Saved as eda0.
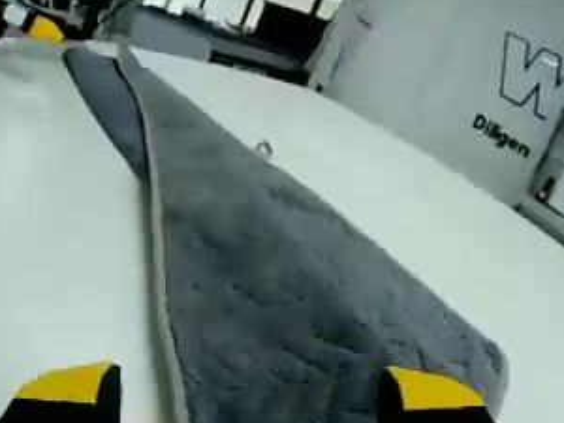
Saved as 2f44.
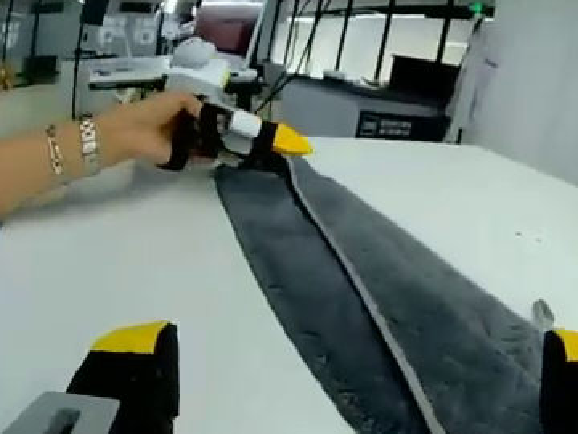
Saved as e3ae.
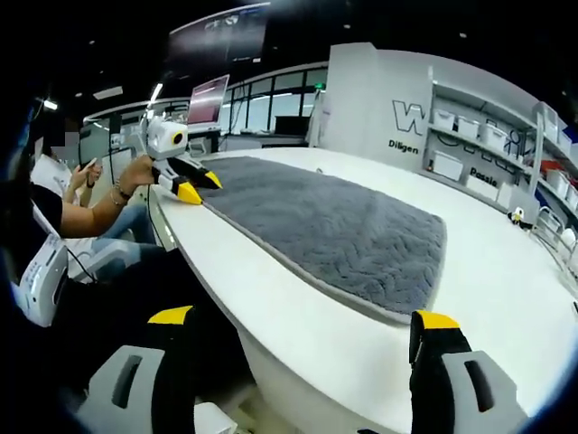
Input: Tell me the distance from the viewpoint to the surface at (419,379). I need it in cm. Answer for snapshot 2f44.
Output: 16.6 centimetres.
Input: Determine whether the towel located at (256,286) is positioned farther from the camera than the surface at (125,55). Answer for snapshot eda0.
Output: No.
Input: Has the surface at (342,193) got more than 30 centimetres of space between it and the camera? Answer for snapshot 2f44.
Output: Yes.
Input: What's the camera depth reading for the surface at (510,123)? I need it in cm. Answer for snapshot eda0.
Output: 233.7 centimetres.
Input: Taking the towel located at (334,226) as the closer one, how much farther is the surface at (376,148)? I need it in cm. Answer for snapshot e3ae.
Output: 232.7 centimetres.
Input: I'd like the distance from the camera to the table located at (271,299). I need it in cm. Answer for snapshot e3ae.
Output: 14.4 centimetres.
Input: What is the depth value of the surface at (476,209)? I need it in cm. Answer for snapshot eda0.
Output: 73.8 centimetres.
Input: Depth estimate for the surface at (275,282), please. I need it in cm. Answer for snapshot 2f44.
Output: 25.5 centimetres.
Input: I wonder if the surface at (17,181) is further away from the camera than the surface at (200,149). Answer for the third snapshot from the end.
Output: No.
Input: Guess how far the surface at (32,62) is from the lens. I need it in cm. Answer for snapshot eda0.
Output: 47.6 centimetres.
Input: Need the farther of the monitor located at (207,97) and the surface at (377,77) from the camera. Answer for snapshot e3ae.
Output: The surface at (377,77).
